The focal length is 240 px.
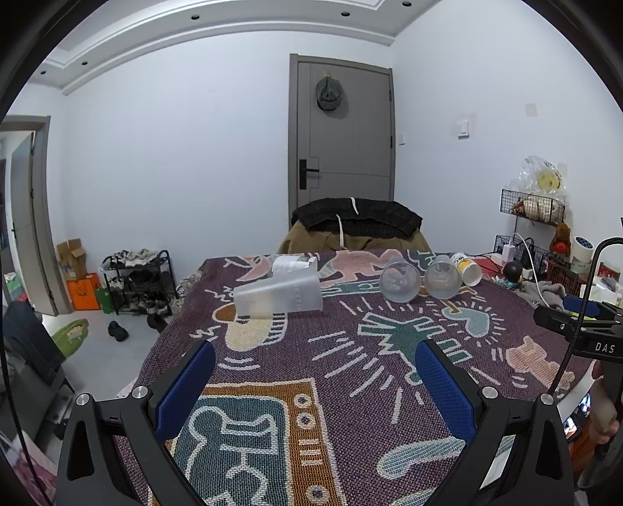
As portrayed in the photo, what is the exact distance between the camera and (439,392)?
8.0 cm

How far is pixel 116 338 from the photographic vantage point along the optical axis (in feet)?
4.19

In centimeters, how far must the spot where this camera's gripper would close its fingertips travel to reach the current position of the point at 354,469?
16.1

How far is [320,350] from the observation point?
0.34 meters

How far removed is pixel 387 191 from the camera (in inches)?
73.86

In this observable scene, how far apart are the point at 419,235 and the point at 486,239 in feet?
1.67

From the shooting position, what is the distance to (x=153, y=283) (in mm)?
1564

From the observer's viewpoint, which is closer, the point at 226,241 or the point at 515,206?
the point at 515,206

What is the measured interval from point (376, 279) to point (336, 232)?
33.9 cm

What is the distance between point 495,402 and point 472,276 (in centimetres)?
58.6

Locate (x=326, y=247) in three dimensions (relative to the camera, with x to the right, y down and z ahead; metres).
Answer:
(0.048, -0.083, 0.865)

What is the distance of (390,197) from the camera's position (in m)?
1.90

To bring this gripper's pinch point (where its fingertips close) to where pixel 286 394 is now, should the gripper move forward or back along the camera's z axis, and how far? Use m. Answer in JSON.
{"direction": "forward", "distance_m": 0.127}

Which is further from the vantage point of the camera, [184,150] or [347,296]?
[184,150]

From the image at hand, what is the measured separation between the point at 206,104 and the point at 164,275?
138.9 centimetres

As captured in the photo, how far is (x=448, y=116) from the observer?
104.2 cm

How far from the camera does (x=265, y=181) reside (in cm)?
169.6

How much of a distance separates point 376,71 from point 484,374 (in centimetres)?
220.6

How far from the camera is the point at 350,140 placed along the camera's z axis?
1.67 m

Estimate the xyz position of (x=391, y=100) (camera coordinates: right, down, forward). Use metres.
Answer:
(0.662, -1.438, 1.575)

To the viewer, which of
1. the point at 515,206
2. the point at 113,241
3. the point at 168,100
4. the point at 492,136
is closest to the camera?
the point at 515,206

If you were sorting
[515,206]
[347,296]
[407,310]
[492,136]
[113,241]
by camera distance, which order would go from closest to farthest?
[407,310] → [347,296] → [515,206] → [492,136] → [113,241]

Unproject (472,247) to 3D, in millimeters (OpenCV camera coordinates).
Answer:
(852, -120, 1076)

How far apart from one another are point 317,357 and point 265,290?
149 mm

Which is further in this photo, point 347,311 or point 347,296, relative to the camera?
point 347,296

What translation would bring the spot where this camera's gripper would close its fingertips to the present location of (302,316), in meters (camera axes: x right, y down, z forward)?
(-0.020, 0.049, 0.295)

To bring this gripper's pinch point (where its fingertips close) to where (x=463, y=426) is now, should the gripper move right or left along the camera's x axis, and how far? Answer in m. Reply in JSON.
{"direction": "right", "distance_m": 0.052}
